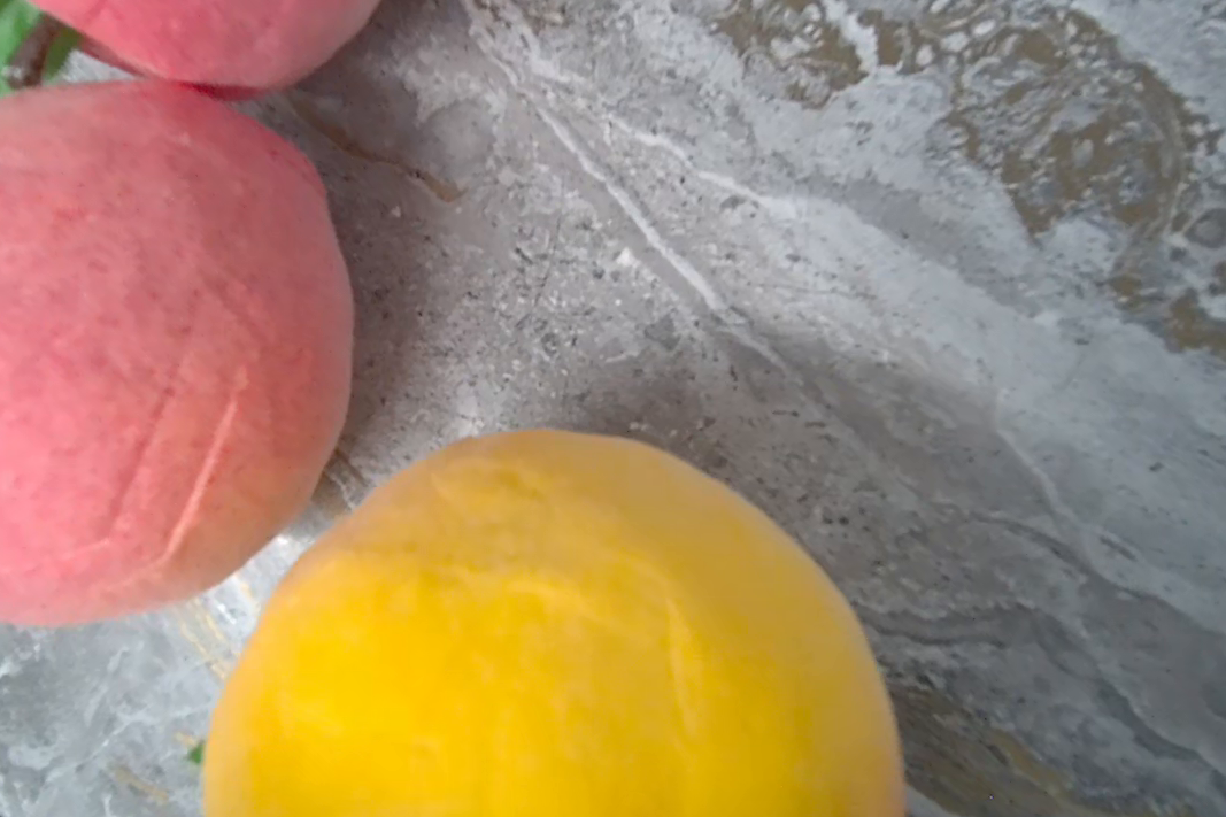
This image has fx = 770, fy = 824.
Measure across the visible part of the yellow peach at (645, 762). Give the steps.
True size: about 7.0 cm
Edge pixels: (205, 762), (901, 762)
Apparent size = 901 - 205 = 696 px
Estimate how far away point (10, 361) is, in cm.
8.7
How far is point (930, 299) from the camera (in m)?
0.122
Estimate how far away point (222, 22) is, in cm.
10.3
